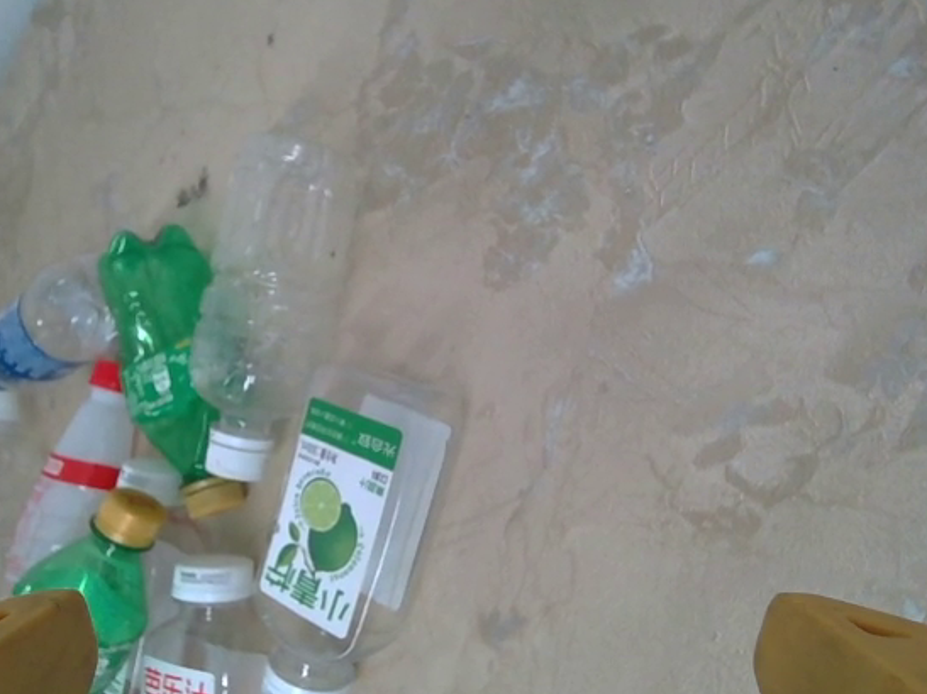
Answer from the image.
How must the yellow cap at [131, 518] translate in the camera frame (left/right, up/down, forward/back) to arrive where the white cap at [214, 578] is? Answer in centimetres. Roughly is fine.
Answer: 4 right, then 3 down, then 1 forward
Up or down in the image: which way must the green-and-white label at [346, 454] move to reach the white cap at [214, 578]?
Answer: down
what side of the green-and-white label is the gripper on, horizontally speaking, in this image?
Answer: right
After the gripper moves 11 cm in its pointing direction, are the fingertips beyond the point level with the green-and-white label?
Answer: no
